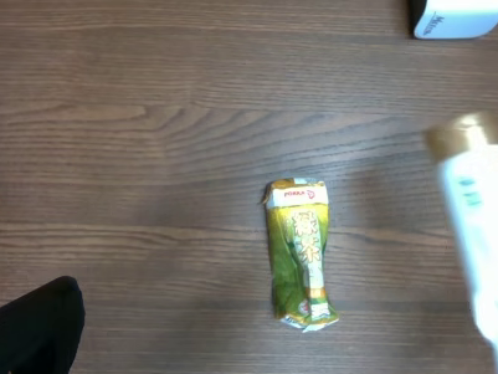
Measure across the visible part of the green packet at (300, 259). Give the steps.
Real span ≈ 13.6 cm
Edge pixels: (294, 179), (307, 330)
Span in pixels = √((307 − 294)² + (330 − 179)²) = 152 px
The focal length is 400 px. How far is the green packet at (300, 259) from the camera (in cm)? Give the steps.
Depth = focal length × real span ÷ span in pixels = 400 × 13.6 ÷ 152 = 35.8 cm
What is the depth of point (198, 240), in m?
0.401
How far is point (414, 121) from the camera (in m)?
0.436
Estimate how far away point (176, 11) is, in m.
0.434
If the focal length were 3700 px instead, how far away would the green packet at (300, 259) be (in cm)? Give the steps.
Depth = focal length × real span ÷ span in pixels = 3700 × 13.6 ÷ 152 = 331.1 cm
